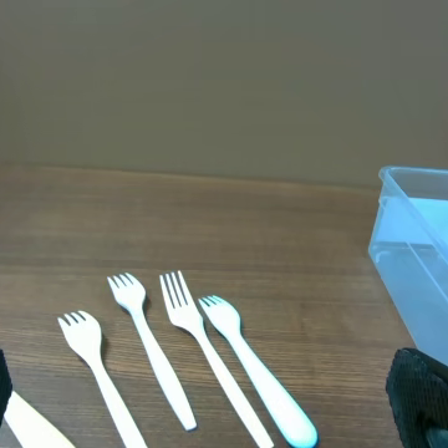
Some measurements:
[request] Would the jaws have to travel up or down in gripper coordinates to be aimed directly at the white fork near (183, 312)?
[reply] Down
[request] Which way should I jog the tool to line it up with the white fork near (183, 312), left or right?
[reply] Left
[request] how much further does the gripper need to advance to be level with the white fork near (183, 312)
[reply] 0.213 meters
